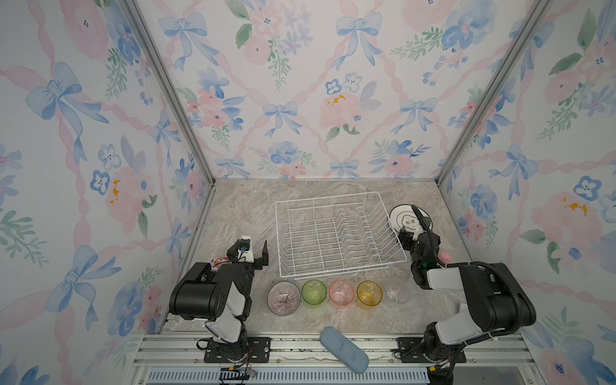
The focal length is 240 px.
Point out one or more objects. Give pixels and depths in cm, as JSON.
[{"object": "pink plastic cup", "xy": [341, 293], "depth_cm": 86.3}, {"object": "clear glass cup", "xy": [395, 294], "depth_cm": 86.6}, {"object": "yellow plastic cup", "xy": [369, 293], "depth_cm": 85.8}, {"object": "green plastic cup", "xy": [314, 291], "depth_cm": 86.3}]
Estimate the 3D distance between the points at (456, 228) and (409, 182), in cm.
30.7
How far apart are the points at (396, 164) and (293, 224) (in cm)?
60.0
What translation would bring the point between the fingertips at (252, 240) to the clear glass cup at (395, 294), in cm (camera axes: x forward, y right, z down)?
-2.2, 52.3, 18.9
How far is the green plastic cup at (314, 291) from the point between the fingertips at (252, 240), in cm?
29.3
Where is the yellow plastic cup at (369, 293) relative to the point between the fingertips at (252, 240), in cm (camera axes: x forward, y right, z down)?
-3.0, 42.7, 18.4
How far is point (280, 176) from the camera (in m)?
1.250
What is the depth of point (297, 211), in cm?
110.8
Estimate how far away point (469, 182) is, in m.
1.042
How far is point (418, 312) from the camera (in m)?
0.832
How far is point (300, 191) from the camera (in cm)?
118.2
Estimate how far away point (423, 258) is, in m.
0.742
